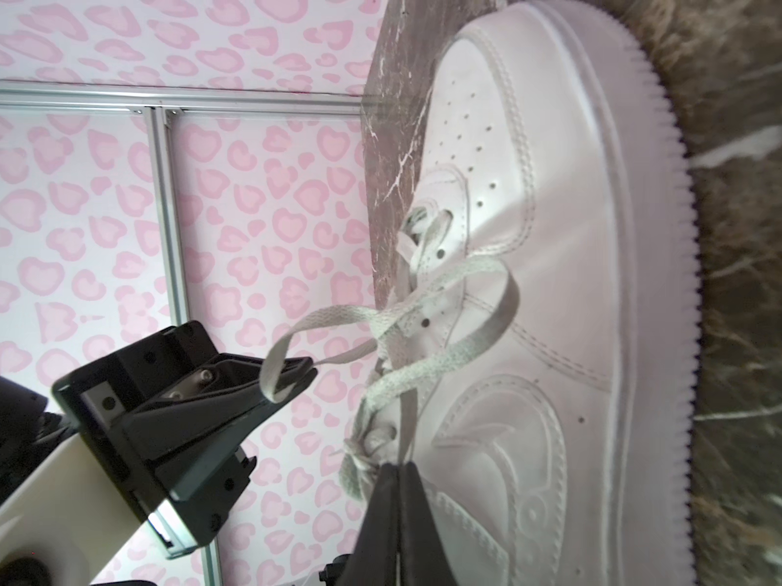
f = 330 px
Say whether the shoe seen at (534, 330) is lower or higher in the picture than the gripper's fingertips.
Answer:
Higher.
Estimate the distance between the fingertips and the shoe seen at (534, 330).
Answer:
2.4 inches.
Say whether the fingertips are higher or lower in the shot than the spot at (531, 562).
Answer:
Higher.
